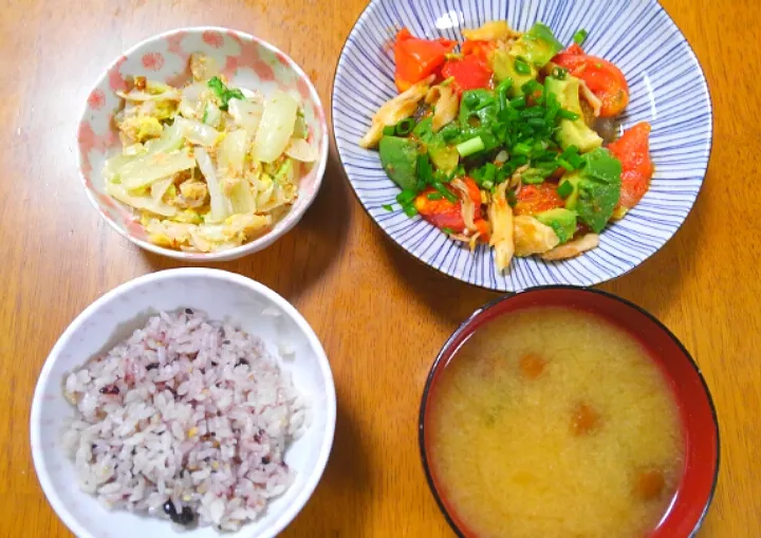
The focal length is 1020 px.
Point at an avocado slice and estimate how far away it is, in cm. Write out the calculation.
Location: (595, 188)
Edge pixels: (589, 226), (602, 148)
Size in the image = √((602 − 589)² + (226 − 148)²) = 79 px
Actual size ≈ 3.4 cm
Depth = focal length × actual size ÷ size in the image = 1020 × 3.4 ÷ 79 = 43.9 cm
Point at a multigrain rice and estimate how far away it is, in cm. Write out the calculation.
Location: (184, 423)
Edge pixels: (76, 414), (300, 431)
Size in the image = √((300 − 76)² + (431 − 414)²) = 225 px
Actual size ≈ 8.7 cm
Depth = focal length × actual size ÷ size in the image = 1020 × 8.7 ÷ 225 = 39.4 cm
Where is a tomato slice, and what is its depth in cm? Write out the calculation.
Location: (634, 163)
Edge pixels: (630, 208), (635, 125)
Size in the image = √((635 − 630)² + (208 − 125)²) = 83 px
Actual size ≈ 3.6 cm
Depth = focal length × actual size ÷ size in the image = 1020 × 3.6 ÷ 83 = 44.2 cm
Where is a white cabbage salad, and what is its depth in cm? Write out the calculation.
Location: (207, 159)
Edge pixels: (106, 163), (317, 156)
Size in the image = √((317 − 106)² + (163 − 156)²) = 211 px
Actual size ≈ 9.2 cm
Depth = focal length × actual size ÷ size in the image = 1020 × 9.2 ÷ 211 = 44.5 cm
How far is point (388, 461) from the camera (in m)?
0.43
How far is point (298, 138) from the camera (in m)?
0.45
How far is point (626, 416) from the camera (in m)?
0.39
